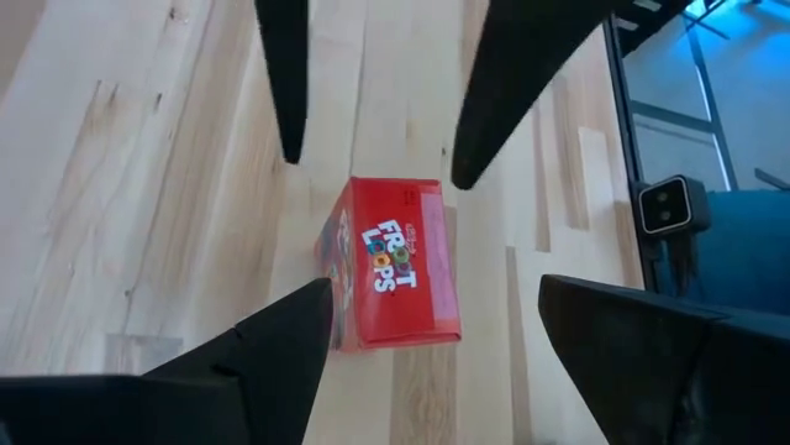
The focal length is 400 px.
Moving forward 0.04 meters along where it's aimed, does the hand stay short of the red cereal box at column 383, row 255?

yes

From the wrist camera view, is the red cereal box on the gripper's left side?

yes

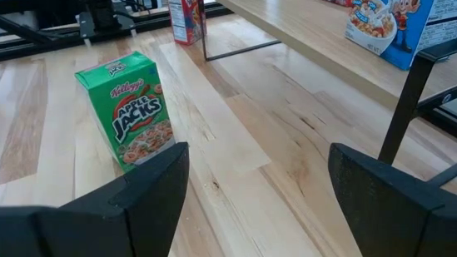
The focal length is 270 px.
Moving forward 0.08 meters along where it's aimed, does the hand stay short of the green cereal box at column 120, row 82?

yes

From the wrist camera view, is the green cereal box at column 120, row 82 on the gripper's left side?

yes

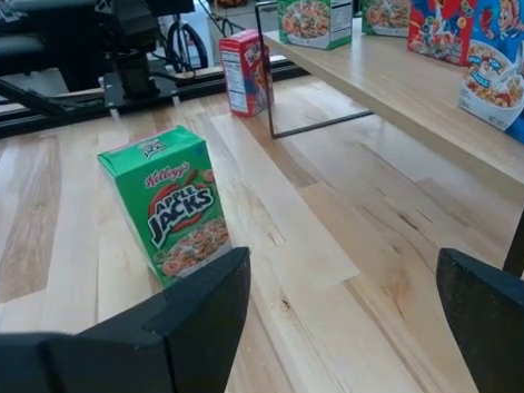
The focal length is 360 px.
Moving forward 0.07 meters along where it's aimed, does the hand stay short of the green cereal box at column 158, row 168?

yes

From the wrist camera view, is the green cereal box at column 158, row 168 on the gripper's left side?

yes

